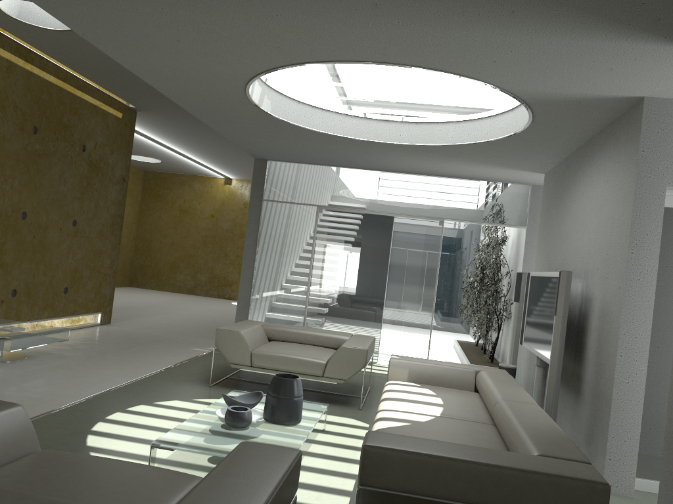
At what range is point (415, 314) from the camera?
803cm

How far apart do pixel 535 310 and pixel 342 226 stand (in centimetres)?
329

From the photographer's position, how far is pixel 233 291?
15.8 meters

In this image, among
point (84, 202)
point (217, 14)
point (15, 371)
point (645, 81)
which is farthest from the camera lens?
point (84, 202)

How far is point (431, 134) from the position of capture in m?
6.19

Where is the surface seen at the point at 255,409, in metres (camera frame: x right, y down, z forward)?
(-0.58, 1.15, 4.22)

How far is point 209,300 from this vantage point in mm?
14827

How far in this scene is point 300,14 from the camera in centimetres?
329

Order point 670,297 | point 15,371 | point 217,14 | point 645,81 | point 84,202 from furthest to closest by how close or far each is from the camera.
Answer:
1. point 84,202
2. point 15,371
3. point 670,297
4. point 645,81
5. point 217,14

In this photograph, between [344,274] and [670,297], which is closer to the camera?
[670,297]

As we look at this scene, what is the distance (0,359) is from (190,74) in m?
3.38

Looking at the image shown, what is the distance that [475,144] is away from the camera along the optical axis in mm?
5976

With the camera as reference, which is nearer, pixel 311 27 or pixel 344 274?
pixel 311 27

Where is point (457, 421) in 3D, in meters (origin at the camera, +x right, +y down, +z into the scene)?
(0.76, 1.07, 3.66)

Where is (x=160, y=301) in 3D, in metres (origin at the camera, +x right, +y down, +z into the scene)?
(-3.99, 1.13, 13.22)

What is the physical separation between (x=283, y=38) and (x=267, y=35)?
104 millimetres

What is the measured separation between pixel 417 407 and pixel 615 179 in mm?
2279

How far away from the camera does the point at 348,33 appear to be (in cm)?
349

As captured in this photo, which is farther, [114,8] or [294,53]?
[294,53]

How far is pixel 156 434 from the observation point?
4028 mm

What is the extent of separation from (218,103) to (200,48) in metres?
1.46

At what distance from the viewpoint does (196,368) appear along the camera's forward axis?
639 cm

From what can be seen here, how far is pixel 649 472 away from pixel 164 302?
1096cm
